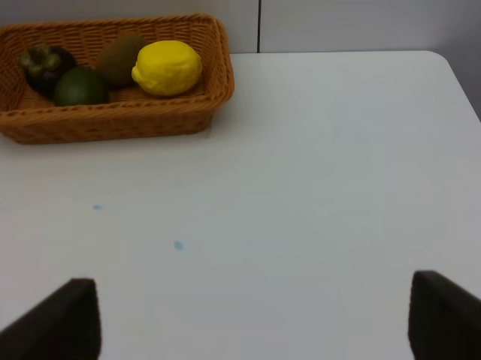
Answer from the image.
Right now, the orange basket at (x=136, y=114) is 39.3 centimetres from the gripper tips.
